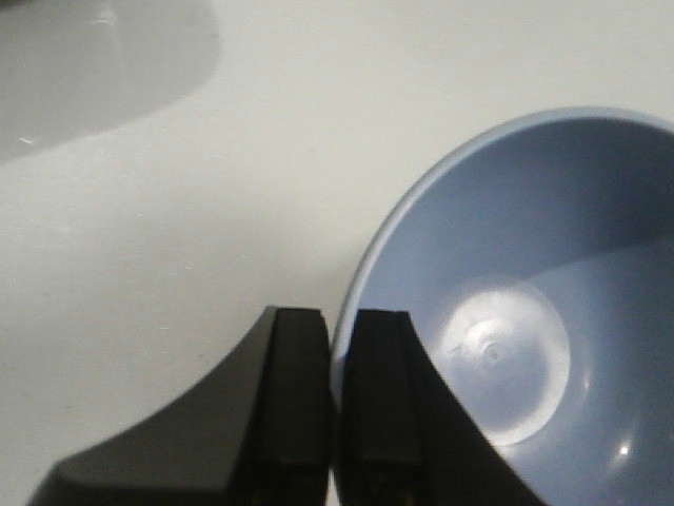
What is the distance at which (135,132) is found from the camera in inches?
12.28

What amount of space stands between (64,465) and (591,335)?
155 mm

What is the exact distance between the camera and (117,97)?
31.5 cm

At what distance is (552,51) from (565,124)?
1.009 ft

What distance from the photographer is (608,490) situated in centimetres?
15.4

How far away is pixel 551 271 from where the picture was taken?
16.6 cm

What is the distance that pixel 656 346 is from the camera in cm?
16.1

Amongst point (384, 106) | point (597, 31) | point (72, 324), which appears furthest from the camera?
point (597, 31)

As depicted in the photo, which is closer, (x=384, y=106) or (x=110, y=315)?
(x=110, y=315)

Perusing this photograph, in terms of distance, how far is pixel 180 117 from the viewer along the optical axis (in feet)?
1.050

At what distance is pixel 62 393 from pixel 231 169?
0.500ft

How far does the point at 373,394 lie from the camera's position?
0.085m

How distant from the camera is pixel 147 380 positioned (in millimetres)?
281

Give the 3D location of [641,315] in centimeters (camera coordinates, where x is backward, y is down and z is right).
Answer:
(-16.2, 2.7, 9.5)

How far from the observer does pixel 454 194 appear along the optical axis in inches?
5.45

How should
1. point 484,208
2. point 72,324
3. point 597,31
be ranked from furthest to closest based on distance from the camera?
point 597,31, point 72,324, point 484,208

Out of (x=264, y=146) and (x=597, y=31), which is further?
(x=597, y=31)

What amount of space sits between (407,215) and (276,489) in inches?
2.97

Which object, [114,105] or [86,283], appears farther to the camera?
[114,105]

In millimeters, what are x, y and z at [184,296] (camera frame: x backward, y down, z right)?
(-295, 38, -87)

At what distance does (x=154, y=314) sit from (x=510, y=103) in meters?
0.279

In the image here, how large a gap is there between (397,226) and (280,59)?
0.252m

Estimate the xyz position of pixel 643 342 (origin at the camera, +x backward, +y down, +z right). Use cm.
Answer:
(-16.2, 3.5, 9.5)
